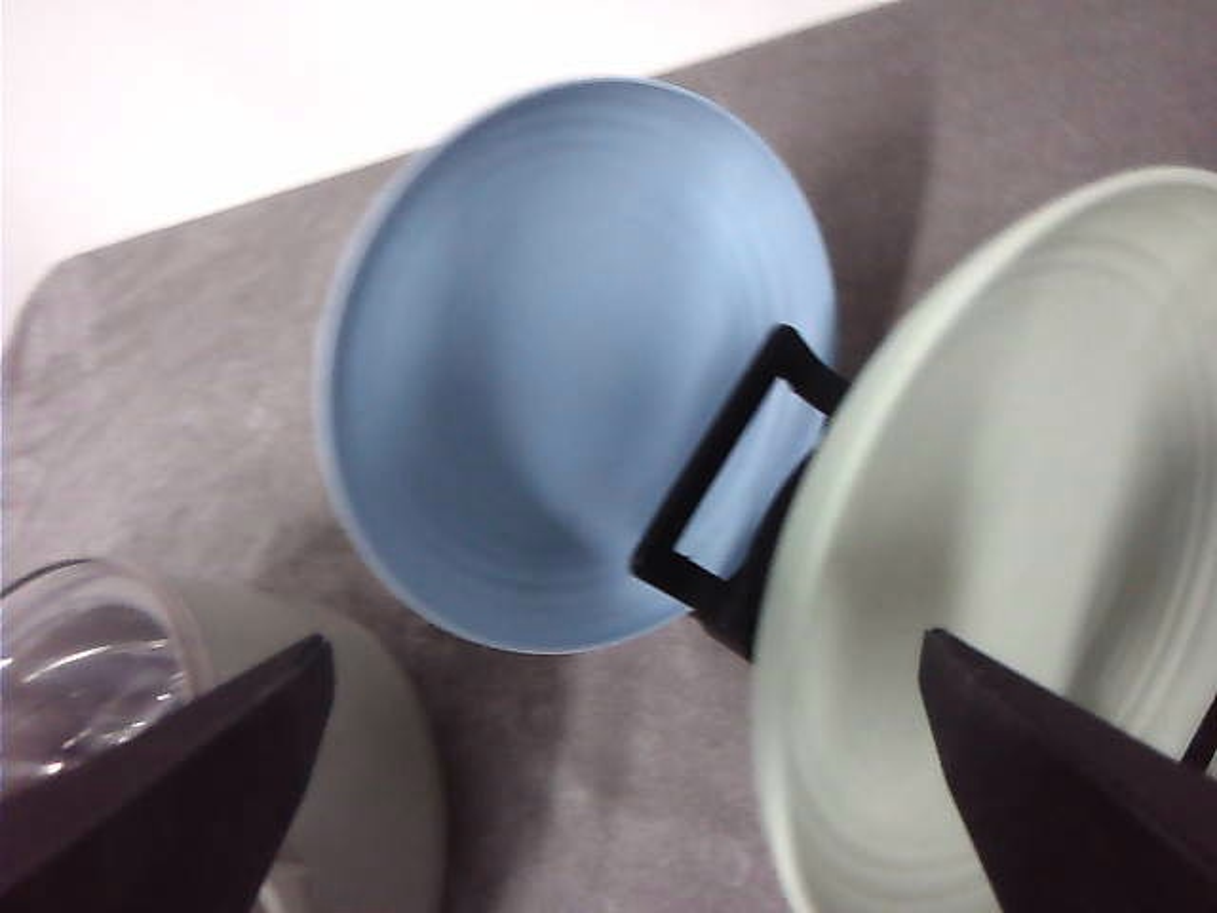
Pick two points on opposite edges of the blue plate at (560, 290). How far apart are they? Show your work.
Actual span ≈ 19.2 cm
Opposite edges: (414, 607), (706, 101)
Span in the image = √((706 - 414)² + (607 - 101)²) = 584 px
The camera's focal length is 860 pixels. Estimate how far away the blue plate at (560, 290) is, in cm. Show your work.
Distance = focal length · actual span / span in the image = 860 · 19.2 / 584 = 28.3 cm
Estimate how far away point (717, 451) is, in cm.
30.6
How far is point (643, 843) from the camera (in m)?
0.34
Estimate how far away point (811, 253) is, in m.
0.32
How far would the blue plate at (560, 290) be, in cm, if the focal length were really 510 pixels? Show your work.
Distance = focal length · actual span / span in the image = 510 · 19.2 / 584 = 16.8 cm
